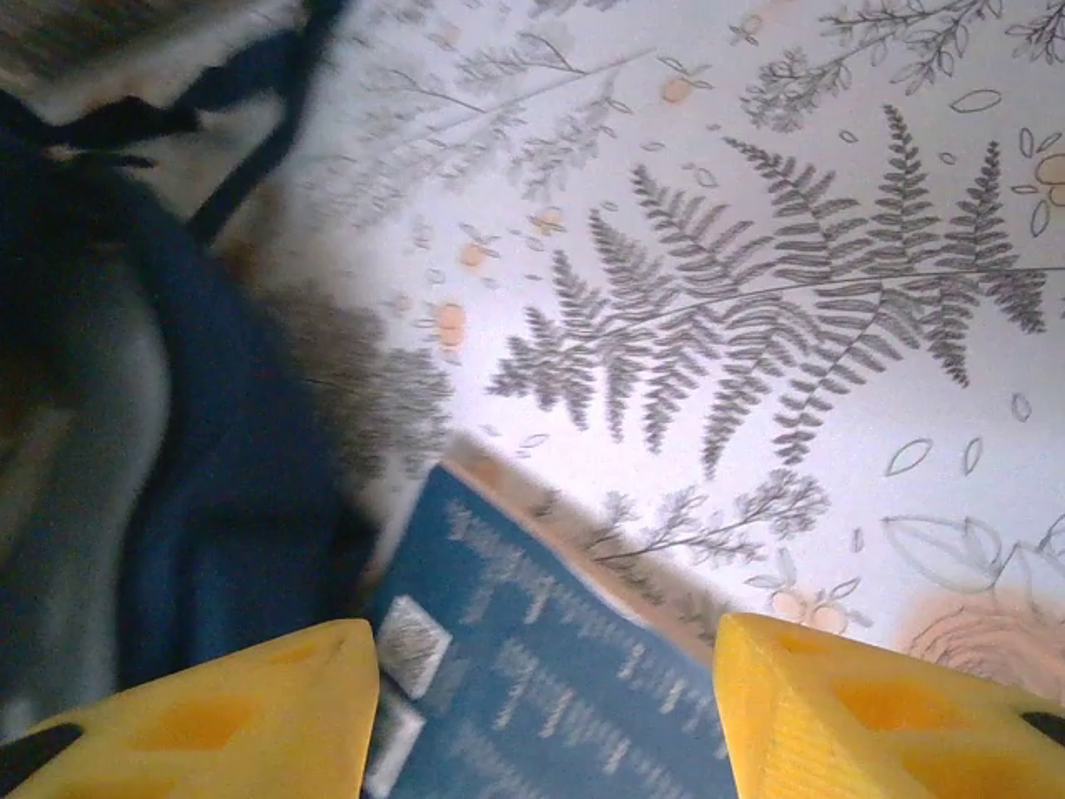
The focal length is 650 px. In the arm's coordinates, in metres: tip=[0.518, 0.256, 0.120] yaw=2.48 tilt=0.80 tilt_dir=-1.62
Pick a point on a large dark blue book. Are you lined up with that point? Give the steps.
Large dark blue book: pixel (526, 689)
Spot straight below the gripper: (728, 584)
Error right in the picture ≈ -0.060 m
Error up in the picture ≈ -0.033 m
Picture right, in the arm's axes = (cos(yaw), sin(yaw)) = (cos(2.48), sin(2.48)) = (-0.789, 0.614)
Picture up, in the arm's axes = (-sin(yaw), cos(yaw)) = (-0.614, -0.789)
Move = error right × picture right + error up × picture up = -0.060 × (-0.789, 0.614) + (-0.033) × (-0.614, -0.789) = (0.068, -0.011) m
Goal = tip + move = (0.518, 0.256) + (0.068, -0.011) = (0.586, 0.245) m
Distance to move = √(0.068² + (-0.011)²) = 0.069 m
Lined up (within 0.02 m)? 0.069 ≥ 0.02, so no
